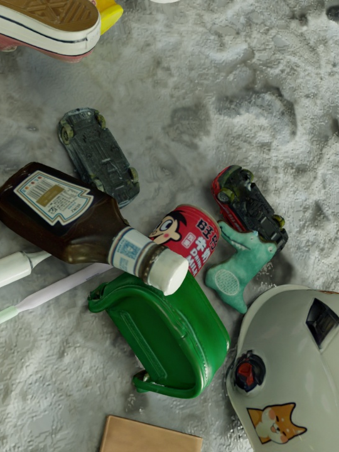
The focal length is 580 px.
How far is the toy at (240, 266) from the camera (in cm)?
66.2
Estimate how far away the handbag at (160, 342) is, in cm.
56.8
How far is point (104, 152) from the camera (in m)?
0.609
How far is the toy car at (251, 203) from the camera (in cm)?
68.8
